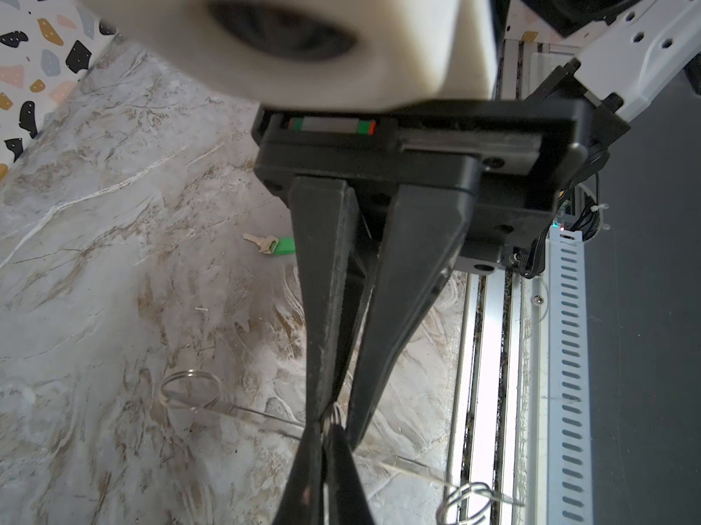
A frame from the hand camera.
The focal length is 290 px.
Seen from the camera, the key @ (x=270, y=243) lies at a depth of 38.9 cm.
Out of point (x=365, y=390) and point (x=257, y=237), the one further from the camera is point (x=257, y=237).
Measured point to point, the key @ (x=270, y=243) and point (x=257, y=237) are 2.1 cm apart.
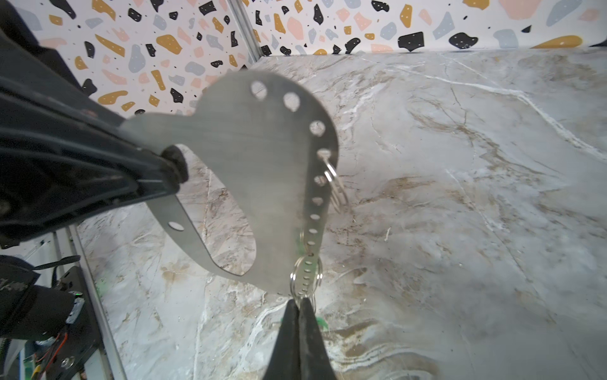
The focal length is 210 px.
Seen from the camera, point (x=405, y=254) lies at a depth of 23.9 cm.
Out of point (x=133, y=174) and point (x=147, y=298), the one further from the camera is point (x=147, y=298).
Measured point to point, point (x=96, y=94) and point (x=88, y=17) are 15.3 cm apart.
